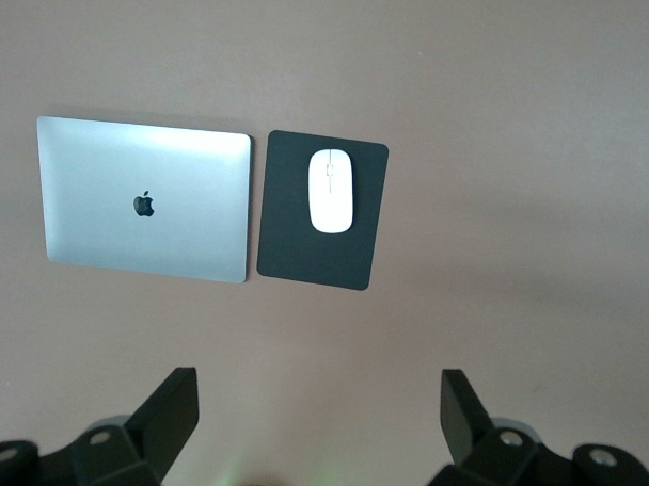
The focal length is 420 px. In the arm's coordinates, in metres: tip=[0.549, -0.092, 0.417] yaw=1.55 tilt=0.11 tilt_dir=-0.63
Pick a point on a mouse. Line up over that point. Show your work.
Mouse: pixel (331, 172)
Spot straight below the gripper: (357, 224)
Offset right in the image ~ -0.033 m
Offset up in the image ~ 0.074 m
Image right, in the arm's axes = (cos(yaw), sin(yaw)) = (cos(1.55), sin(1.55)) = (0.021, 1.000)
Image up, in the arm's axes = (-sin(yaw), cos(yaw)) = (-1.000, 0.021)
Move = offset right * image right + offset up * image up = -0.033 * (0.021, 1.000) + 0.074 * (-1.000, 0.021) = (-0.075, -0.031) m
New position = tip + move = (0.549, -0.092) + (-0.075, -0.031) = (0.474, -0.123) m
Distance to move = sqrt((-0.075)**2 + (-0.031)**2) = 0.081 m
Lined up to begin with (within 0.02 m)? 0.081 >= 0.02, so no
